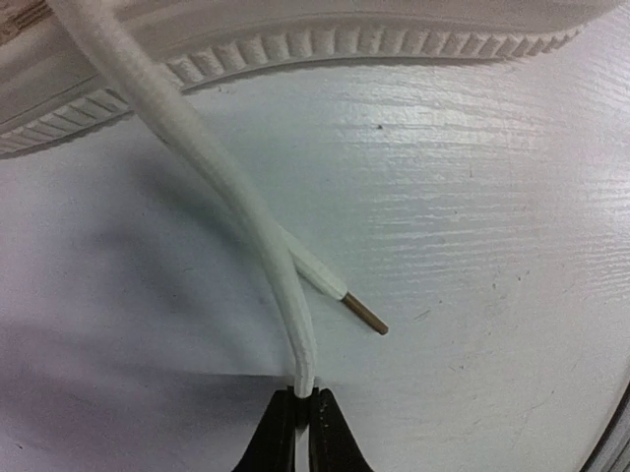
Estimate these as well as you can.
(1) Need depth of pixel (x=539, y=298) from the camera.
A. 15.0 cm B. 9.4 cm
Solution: B.
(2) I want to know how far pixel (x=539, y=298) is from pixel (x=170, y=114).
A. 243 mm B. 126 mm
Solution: B.
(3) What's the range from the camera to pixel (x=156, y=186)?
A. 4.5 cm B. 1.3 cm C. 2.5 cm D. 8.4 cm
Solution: D.
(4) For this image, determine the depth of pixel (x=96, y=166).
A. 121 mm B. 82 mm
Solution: B.
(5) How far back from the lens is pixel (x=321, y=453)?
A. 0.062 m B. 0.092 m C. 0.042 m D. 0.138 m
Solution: A.
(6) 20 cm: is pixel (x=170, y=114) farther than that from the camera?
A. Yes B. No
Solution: B.
